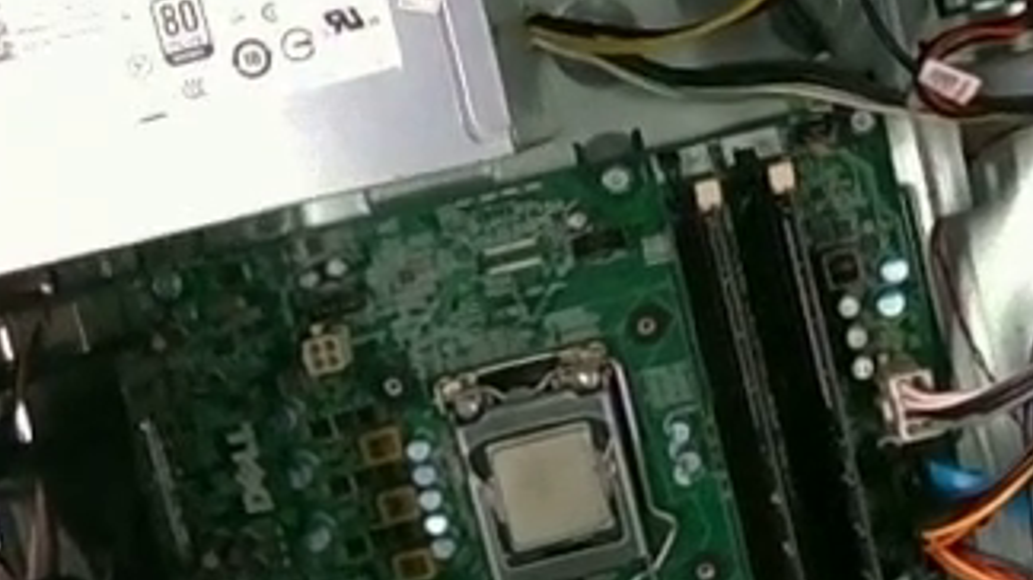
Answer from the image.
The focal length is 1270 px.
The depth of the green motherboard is 14.3 inches.
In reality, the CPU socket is 1.8 inches wide.
